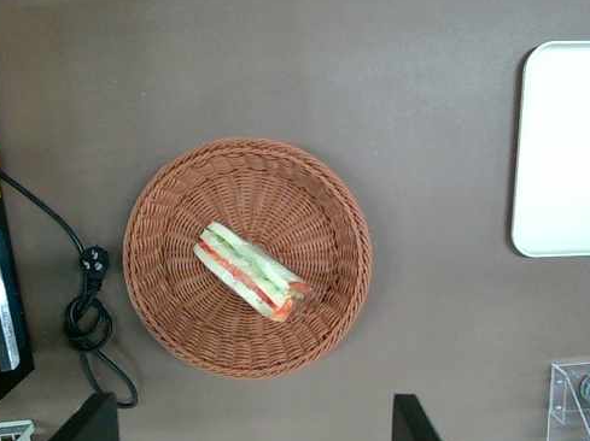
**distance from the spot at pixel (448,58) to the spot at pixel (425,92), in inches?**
1.9 in

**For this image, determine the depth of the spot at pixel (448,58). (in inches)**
22.8 in

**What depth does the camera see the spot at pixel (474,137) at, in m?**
0.593 m

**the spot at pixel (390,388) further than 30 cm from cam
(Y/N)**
Y

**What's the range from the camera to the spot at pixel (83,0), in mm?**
554 mm

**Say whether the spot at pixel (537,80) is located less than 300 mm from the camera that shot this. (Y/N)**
N

